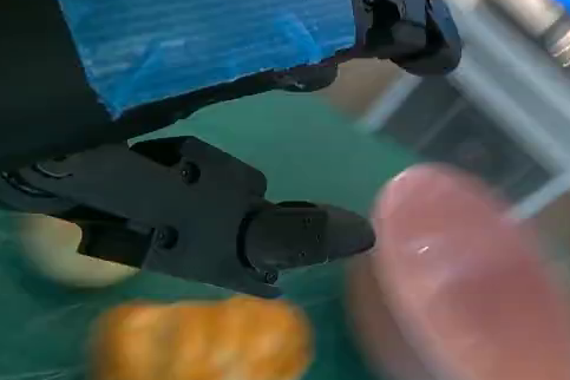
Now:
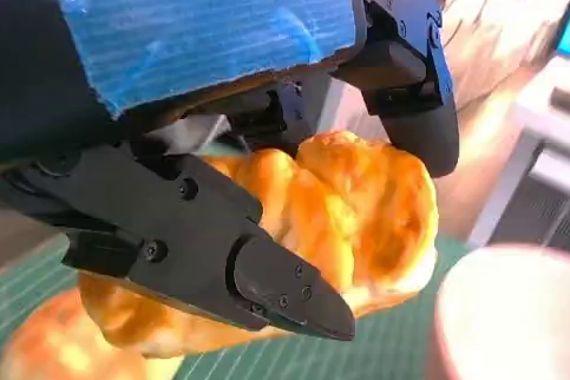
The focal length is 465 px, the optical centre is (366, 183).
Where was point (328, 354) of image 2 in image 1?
hidden
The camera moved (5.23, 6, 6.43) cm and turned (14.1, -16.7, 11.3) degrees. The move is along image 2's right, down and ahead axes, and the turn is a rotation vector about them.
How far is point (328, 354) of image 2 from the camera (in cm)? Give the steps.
Same point in image 1: hidden, so can't triangulate
Estimated depth: about 24.8 cm
